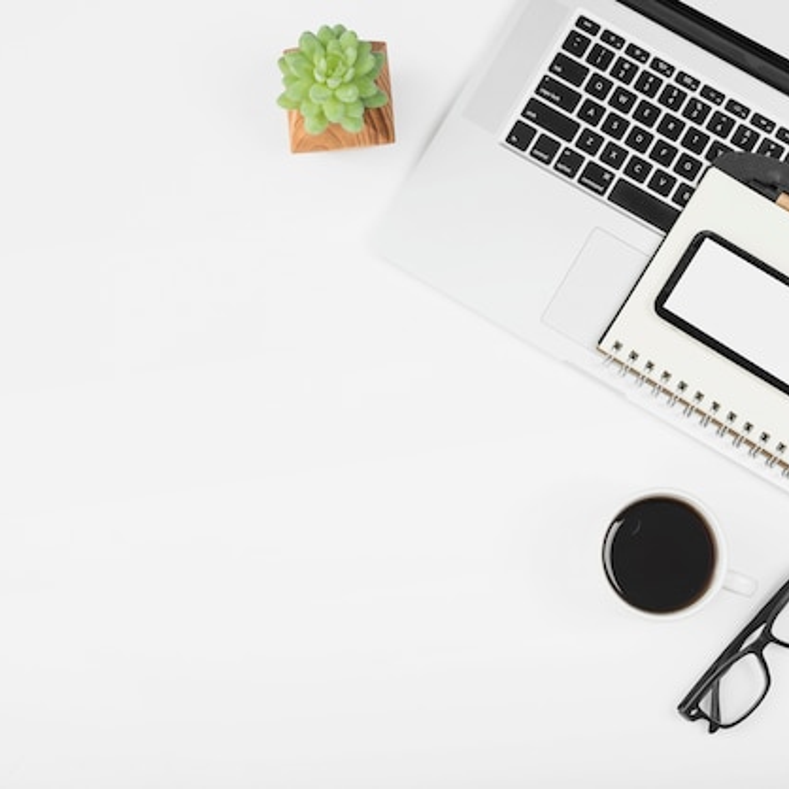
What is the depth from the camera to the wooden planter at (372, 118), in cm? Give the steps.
Edges: (372, 41), (371, 147)
Actual size across the view: about 8.9 cm
Size in pixels = sqrt((372 - 371)^2 + (147 - 41)^2) = 106 px
Focal length: about 1030 px
Distance = focal length * actual size / size in pixels = 1030 * 8.9 / 106 = 86.5 cm
